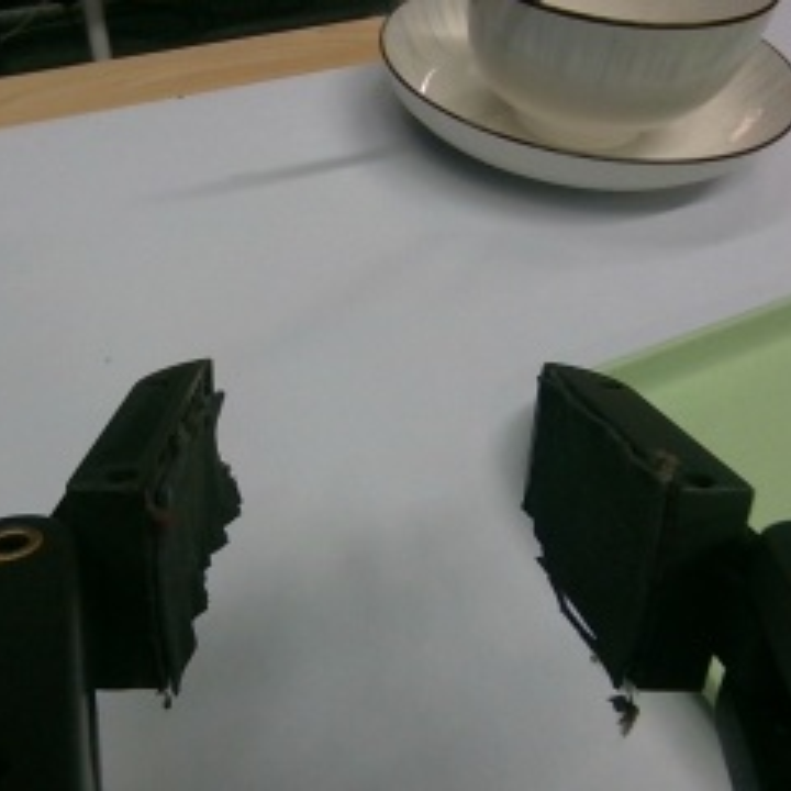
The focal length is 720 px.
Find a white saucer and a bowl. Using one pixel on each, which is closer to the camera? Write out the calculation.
White saucer: at (762, 120), depth ≈ 29.4 cm
Bowl: at (598, 67), depth ≈ 25.3 cm
Comparison: 25.3 < 29.4
Closer: bowl
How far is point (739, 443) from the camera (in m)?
0.21
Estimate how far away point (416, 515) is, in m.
0.19
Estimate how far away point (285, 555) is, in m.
0.19
